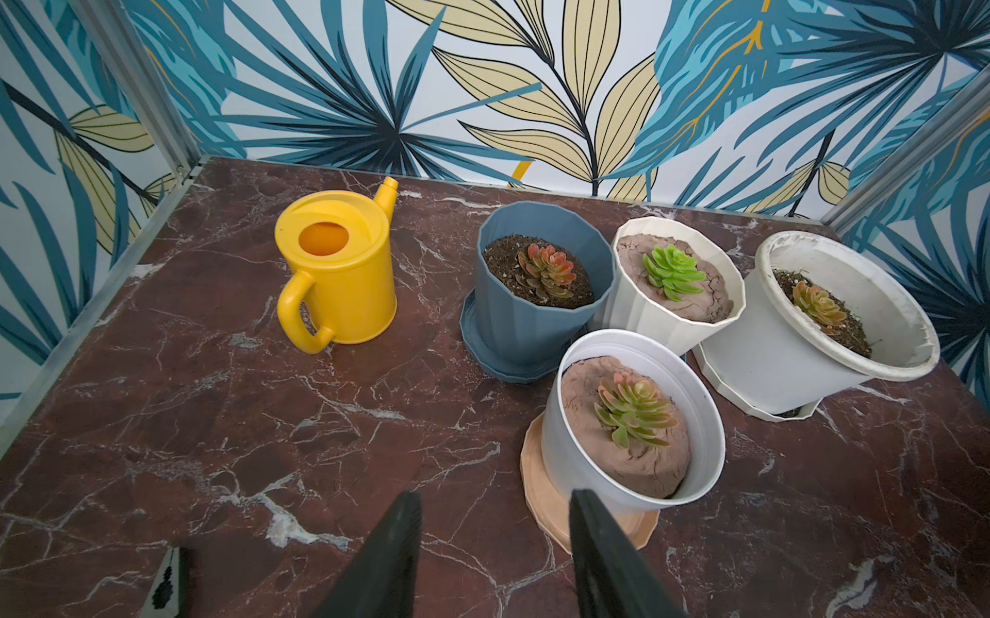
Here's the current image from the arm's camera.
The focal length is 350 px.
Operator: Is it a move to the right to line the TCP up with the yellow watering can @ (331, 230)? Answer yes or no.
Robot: No.
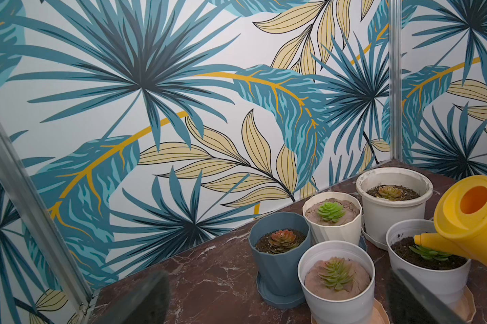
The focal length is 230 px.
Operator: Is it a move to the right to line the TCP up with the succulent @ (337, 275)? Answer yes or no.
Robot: Yes.
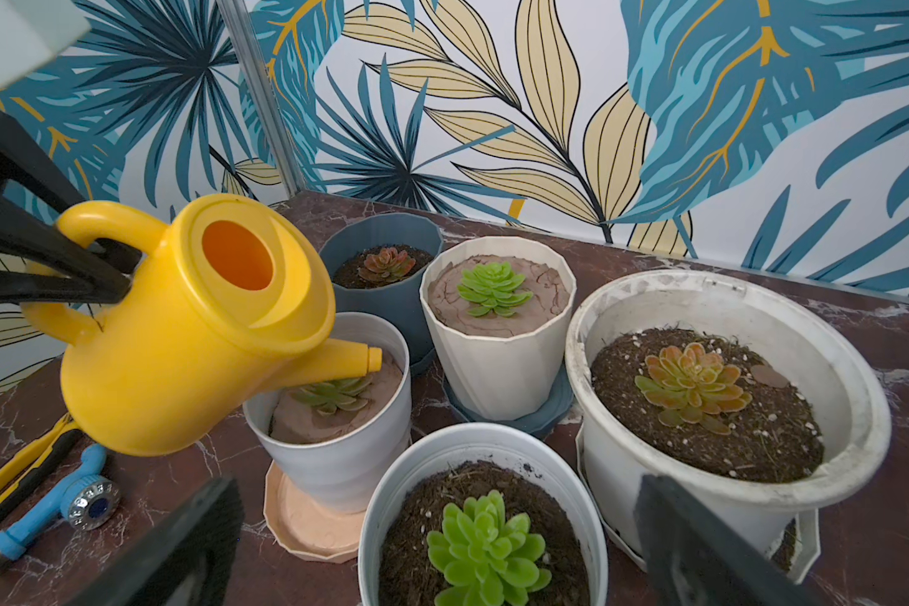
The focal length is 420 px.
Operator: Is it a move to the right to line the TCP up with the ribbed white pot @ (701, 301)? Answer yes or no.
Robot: Yes.
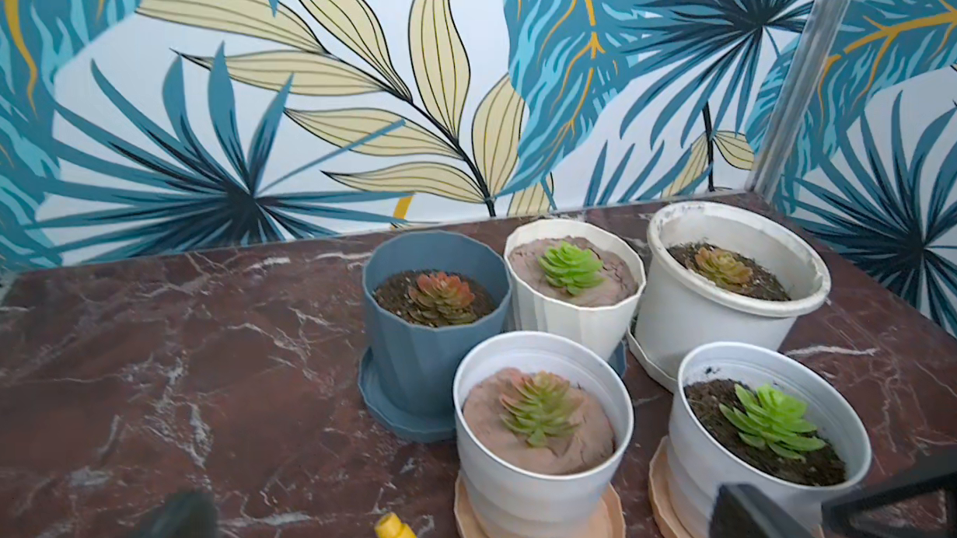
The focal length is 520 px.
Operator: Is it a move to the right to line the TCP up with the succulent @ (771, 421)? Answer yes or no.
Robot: Yes.
